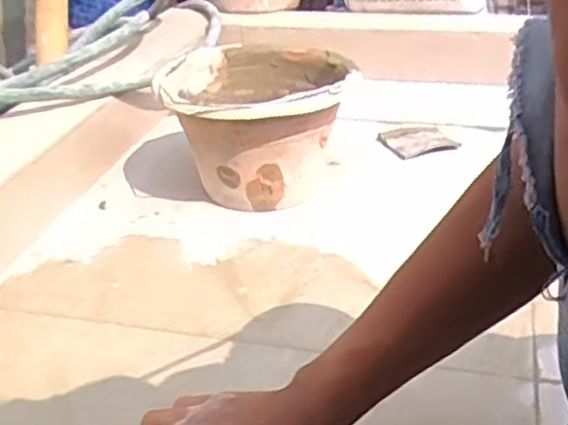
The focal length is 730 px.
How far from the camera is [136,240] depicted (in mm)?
898

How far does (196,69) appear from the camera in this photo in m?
1.012

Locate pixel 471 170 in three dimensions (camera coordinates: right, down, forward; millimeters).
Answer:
(277, -62, 1087)

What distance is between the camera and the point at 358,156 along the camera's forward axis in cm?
109.0

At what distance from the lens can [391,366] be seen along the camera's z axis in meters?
0.483

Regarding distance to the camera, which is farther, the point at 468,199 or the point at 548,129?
the point at 468,199

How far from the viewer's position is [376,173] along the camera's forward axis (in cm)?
104.8

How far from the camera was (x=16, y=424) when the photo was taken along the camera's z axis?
2.079ft

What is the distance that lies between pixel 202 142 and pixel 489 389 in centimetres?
43.2

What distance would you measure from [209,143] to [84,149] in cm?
24.4

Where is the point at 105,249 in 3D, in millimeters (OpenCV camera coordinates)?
(-214, 45, 875)

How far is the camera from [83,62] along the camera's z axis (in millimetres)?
1109

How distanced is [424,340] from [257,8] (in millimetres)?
1115

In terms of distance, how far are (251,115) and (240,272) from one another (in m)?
0.178

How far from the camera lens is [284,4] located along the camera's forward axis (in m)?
1.519

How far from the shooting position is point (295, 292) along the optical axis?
0.790 m

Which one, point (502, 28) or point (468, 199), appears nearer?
point (468, 199)

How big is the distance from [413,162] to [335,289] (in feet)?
1.142

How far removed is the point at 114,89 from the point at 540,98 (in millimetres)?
889

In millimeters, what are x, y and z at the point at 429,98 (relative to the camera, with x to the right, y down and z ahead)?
(243, -191, 1236)

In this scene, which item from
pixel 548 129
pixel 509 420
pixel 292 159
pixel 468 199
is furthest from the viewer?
pixel 292 159

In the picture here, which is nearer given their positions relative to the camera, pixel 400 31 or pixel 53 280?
pixel 53 280

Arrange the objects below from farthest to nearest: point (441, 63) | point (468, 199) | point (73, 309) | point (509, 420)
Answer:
1. point (441, 63)
2. point (73, 309)
3. point (509, 420)
4. point (468, 199)
